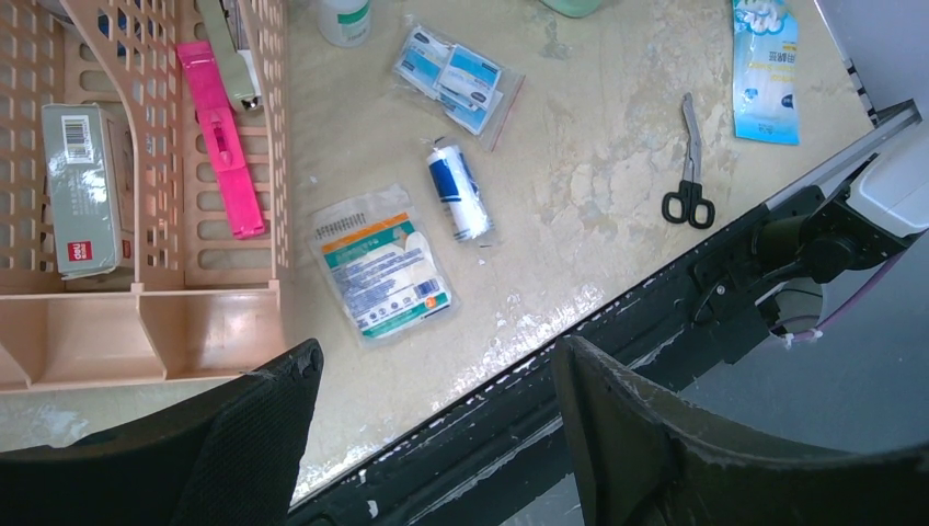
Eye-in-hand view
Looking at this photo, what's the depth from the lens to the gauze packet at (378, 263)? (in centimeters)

40.5 cm.

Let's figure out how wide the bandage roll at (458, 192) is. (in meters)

0.033 m.

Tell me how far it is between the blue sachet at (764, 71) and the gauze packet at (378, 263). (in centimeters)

47.7 cm.

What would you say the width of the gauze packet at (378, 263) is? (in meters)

0.091 m.

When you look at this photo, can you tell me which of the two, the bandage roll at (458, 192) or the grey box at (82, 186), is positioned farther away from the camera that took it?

The bandage roll.

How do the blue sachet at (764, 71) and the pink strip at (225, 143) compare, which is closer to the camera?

The pink strip.

